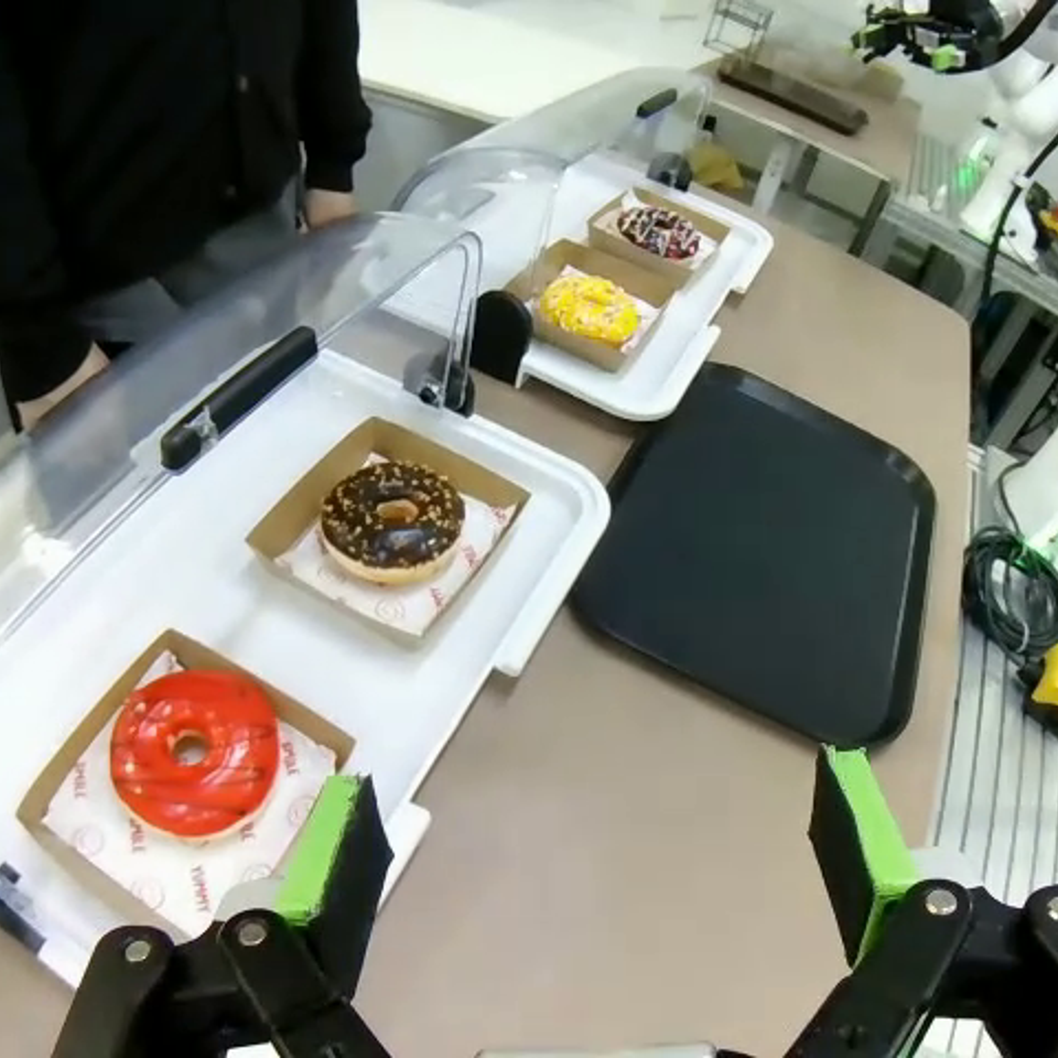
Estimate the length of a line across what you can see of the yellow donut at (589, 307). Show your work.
Real size ≈ 8.8 cm
Edges: (545, 291), (637, 322)
Size in the image = √((637 − 545)² + (322 − 291)²) = 97 px
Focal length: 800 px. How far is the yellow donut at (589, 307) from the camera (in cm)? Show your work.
Depth = focal length × real size ÷ size in the image = 800 × 8.8 ÷ 97 = 72.6 cm
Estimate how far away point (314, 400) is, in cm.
59.6
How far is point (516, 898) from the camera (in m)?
0.398
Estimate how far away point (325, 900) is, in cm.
10.3
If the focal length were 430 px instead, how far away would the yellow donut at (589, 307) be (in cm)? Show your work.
Depth = focal length × real size ÷ size in the image = 430 × 8.8 ÷ 97 = 39.0 cm
